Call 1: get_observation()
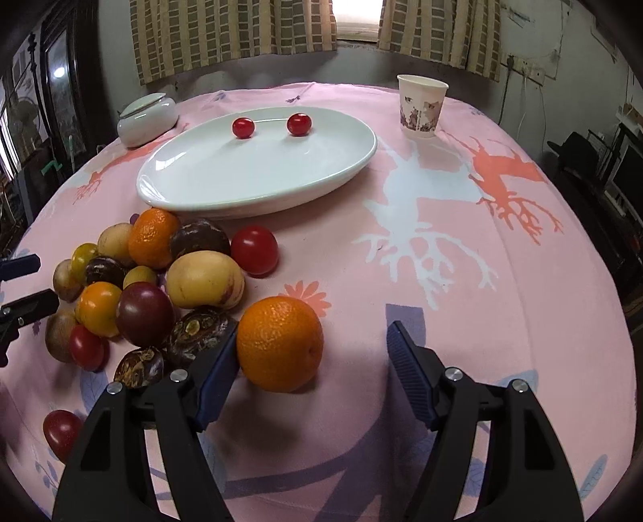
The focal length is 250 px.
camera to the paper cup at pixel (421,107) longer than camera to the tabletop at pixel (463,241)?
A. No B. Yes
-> B
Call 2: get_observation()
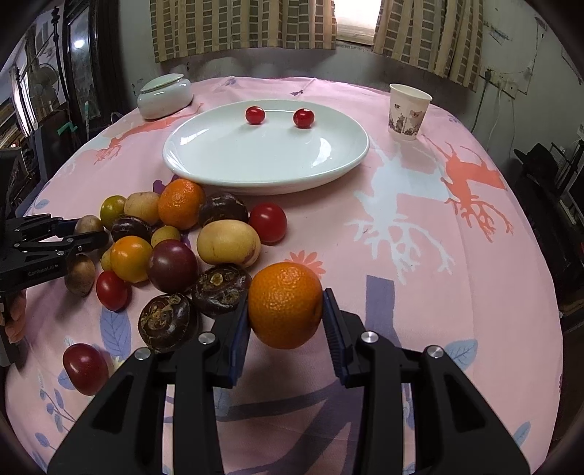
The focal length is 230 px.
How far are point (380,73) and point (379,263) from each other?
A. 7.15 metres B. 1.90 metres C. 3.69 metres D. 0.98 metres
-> D
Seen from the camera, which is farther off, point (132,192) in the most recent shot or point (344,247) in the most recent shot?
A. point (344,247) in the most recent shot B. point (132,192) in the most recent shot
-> B
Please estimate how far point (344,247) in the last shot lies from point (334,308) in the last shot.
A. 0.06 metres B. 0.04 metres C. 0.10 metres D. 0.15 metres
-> C
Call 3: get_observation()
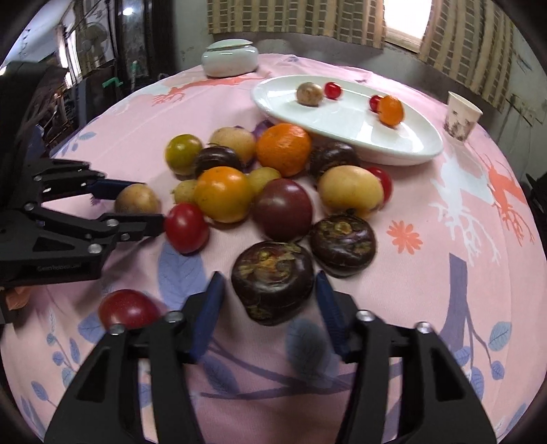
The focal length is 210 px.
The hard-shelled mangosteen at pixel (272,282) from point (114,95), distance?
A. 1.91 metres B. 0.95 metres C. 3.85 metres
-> A
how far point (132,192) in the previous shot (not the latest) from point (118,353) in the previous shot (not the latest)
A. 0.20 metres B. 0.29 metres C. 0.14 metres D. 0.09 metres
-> A
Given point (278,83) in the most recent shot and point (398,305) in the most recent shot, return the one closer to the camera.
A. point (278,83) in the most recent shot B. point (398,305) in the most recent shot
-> B
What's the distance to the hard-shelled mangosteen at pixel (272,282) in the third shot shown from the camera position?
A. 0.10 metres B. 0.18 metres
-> A
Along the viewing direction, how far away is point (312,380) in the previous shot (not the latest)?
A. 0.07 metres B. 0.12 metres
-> B
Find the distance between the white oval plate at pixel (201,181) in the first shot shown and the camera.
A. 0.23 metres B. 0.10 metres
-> A
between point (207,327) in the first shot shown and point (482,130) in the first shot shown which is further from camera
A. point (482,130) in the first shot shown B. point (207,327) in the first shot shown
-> A
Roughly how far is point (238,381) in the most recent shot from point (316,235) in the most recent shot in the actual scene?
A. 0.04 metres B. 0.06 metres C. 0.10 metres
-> C
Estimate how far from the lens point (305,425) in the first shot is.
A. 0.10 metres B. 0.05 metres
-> A
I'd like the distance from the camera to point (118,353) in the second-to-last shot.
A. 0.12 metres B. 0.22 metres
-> A
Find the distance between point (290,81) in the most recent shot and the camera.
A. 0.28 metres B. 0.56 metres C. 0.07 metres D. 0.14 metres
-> A
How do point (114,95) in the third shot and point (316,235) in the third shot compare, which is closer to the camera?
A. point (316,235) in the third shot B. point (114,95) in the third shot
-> A
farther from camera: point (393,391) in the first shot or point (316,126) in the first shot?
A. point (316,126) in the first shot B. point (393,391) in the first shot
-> A
